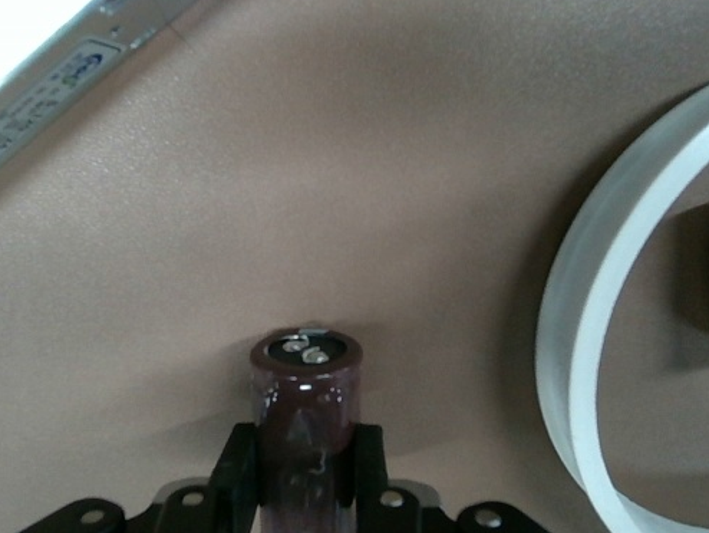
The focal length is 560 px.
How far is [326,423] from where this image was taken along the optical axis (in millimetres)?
139

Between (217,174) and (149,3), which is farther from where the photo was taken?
(217,174)

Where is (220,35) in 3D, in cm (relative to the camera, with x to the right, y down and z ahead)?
(-3.4, -5.8, 13.8)

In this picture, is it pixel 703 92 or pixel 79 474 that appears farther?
pixel 79 474

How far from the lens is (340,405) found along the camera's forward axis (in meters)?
0.140

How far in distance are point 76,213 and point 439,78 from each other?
4.06 inches

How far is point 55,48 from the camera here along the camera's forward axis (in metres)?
0.106

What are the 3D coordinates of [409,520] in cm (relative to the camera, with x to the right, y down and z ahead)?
(1.1, 5.1, 11.1)

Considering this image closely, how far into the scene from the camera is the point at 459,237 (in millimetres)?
156

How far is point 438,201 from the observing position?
0.501 ft

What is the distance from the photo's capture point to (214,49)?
0.456 feet

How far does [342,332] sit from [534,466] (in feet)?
0.252

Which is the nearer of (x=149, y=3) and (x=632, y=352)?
(x=149, y=3)

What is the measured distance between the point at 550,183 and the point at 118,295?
0.407 ft

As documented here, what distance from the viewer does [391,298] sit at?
0.523 ft

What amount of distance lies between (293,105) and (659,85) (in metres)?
0.096

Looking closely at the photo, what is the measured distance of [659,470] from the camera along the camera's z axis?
180 millimetres
